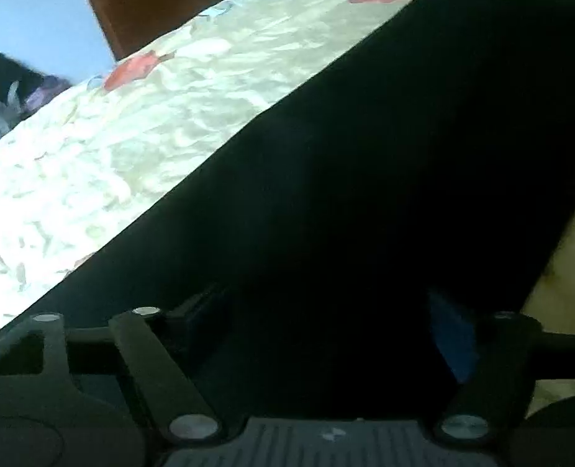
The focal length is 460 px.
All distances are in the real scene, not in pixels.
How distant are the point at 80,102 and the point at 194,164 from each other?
13.11 inches

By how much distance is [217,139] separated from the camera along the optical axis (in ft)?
1.007

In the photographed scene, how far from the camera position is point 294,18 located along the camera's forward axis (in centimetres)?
45.8

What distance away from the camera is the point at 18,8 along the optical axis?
183.1 centimetres

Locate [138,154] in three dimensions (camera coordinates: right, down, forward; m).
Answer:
(-0.116, -0.058, 0.340)

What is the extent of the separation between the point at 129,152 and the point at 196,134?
6.4 cm

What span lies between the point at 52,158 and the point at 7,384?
1.336 feet

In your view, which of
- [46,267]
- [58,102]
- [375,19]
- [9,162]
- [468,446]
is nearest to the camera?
[468,446]

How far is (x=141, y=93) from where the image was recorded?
45.4 cm

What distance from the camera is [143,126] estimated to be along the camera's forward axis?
14.92 inches

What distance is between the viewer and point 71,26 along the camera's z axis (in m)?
2.031

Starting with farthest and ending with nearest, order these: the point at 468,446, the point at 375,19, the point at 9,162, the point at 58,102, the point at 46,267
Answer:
the point at 58,102, the point at 9,162, the point at 375,19, the point at 46,267, the point at 468,446

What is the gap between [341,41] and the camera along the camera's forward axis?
37.0 cm

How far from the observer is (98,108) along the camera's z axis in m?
0.478

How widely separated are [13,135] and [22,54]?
184.3cm

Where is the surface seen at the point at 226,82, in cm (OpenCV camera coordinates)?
(-5.5, -13.1, 38.8)

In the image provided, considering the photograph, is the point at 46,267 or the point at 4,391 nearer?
the point at 4,391

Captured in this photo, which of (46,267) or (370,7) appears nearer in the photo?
(46,267)

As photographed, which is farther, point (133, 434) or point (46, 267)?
point (46, 267)

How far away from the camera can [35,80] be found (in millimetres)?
1896

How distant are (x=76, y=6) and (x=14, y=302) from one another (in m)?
2.298

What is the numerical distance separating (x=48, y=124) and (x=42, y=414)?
1.802ft

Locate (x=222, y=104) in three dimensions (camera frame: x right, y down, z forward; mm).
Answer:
(-52, -101, 354)
